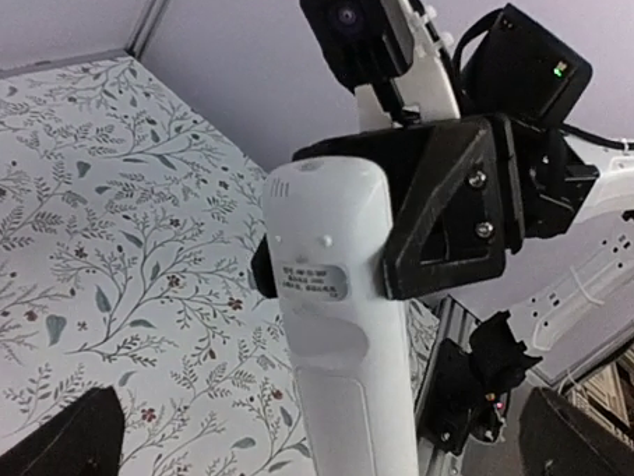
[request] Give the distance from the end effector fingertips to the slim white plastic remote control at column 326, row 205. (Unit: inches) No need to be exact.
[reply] 3
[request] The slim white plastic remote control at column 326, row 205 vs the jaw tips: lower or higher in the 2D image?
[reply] higher
